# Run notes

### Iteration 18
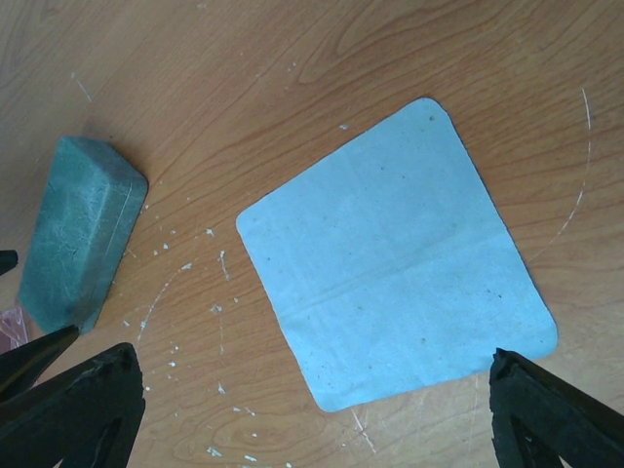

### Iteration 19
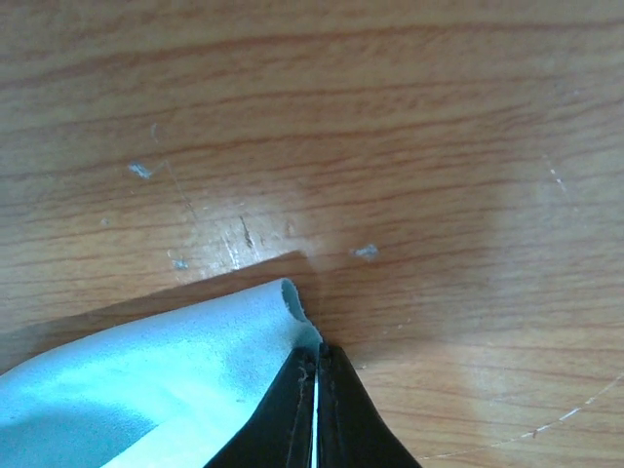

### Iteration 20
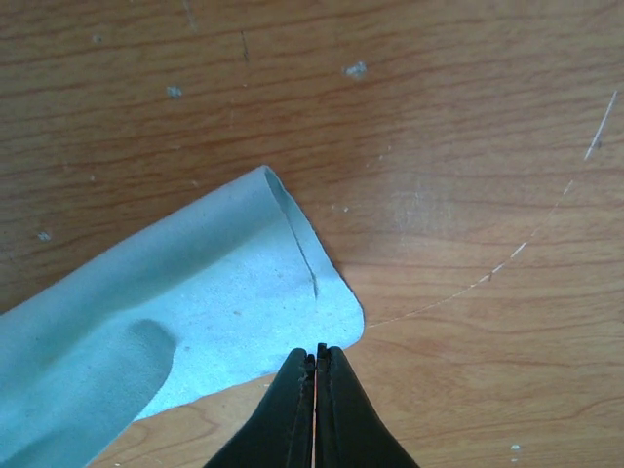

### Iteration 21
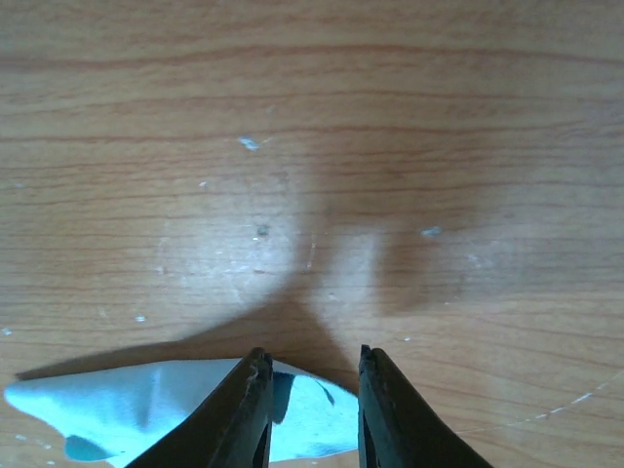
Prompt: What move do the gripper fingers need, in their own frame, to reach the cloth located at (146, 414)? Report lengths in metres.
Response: Left: 0.062 m, down: 0.049 m, forward: 0.020 m.

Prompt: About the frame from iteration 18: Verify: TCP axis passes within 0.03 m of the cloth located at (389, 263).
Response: No.

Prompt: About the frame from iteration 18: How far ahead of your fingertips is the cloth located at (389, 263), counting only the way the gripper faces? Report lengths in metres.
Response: 0.103 m.

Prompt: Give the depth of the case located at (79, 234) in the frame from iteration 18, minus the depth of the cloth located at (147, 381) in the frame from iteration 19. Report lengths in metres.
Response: 0.169 m.

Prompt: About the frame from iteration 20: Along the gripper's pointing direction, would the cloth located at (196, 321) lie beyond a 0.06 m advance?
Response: No.

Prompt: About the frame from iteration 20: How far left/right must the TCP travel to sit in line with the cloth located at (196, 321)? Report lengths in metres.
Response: Left: 0.039 m.

